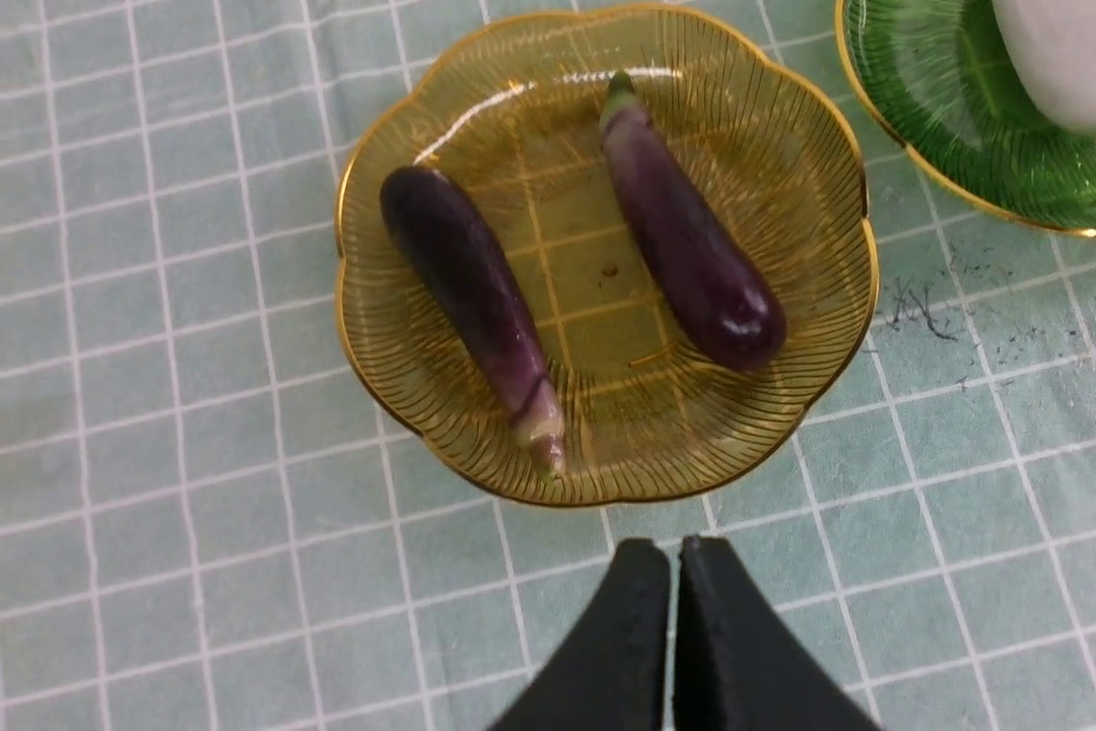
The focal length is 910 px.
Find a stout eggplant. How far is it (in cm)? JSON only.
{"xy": [728, 311], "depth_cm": 40.0}
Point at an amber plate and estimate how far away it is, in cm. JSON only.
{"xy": [678, 422], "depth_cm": 42.9}
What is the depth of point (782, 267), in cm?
44.6
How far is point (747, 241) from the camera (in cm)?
45.2
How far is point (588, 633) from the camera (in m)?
0.090
